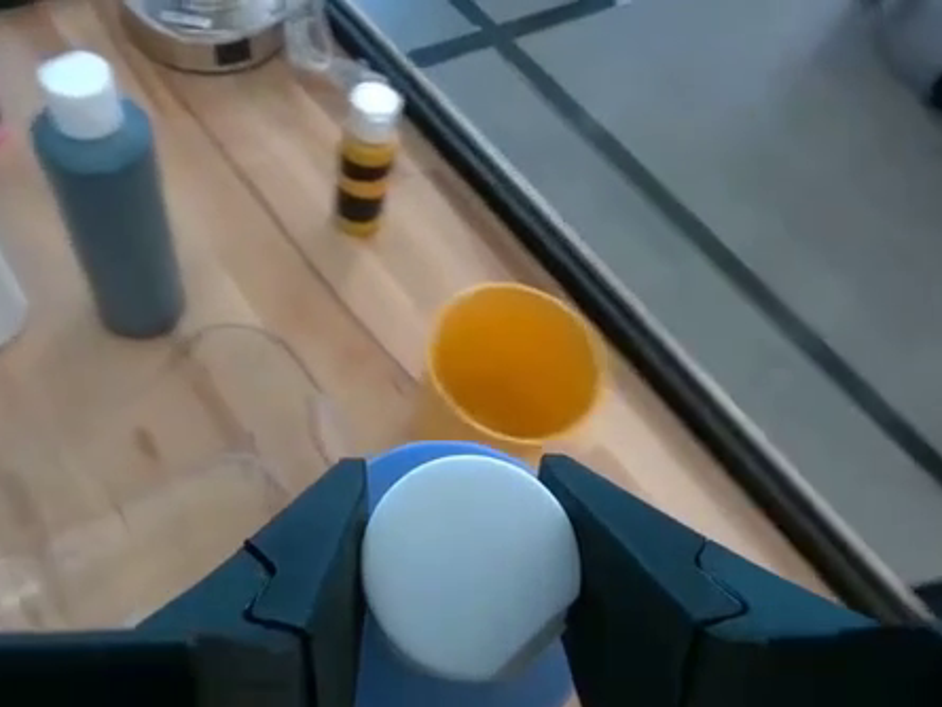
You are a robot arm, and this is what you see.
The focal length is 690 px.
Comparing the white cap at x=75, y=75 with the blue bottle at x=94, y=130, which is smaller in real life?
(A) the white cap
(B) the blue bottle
A
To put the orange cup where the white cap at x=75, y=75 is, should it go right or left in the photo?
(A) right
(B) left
B
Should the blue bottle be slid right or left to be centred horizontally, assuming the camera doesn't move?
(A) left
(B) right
B
